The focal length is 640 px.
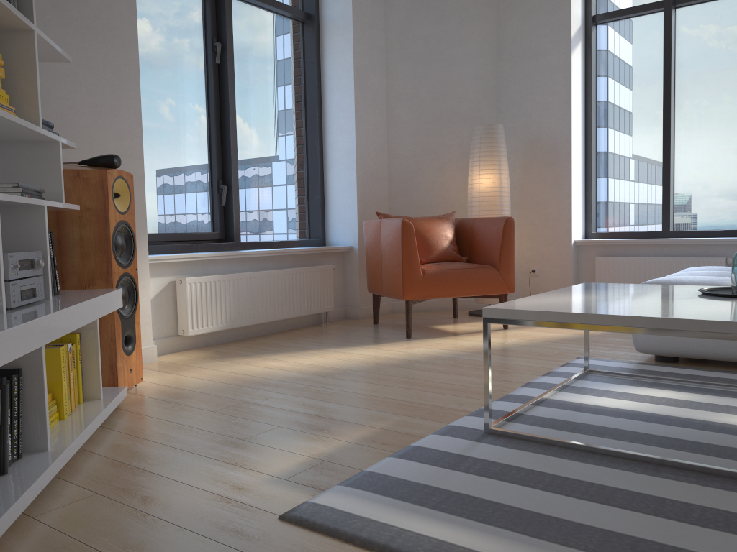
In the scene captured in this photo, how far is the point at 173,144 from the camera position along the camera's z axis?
14.0ft

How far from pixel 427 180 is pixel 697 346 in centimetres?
290

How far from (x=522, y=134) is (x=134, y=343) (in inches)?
150

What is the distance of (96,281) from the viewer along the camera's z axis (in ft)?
9.07

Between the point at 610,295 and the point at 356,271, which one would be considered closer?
the point at 610,295

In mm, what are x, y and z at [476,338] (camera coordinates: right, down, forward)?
(708, 407, 4171)

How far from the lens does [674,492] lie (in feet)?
5.46

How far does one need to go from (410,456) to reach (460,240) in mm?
3070

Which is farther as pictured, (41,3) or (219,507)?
(41,3)

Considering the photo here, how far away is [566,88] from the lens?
522cm

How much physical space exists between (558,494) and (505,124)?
4379 millimetres

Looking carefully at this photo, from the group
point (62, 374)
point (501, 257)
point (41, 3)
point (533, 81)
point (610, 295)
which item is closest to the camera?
point (62, 374)

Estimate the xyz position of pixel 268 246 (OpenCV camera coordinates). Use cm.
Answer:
(-76, -23, 482)

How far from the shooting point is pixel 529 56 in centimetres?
539

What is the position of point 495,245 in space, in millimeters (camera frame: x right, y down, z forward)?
(887, -214, 4459)

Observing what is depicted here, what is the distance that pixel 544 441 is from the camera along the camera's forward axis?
206 cm

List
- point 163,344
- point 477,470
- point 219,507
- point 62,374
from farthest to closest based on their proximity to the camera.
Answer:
1. point 163,344
2. point 62,374
3. point 477,470
4. point 219,507

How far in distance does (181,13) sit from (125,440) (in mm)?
3146

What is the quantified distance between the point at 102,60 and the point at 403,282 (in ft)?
7.09

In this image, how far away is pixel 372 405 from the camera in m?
2.62

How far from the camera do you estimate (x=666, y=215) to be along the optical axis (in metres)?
5.15

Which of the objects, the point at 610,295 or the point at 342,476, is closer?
the point at 342,476

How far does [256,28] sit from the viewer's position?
4844mm
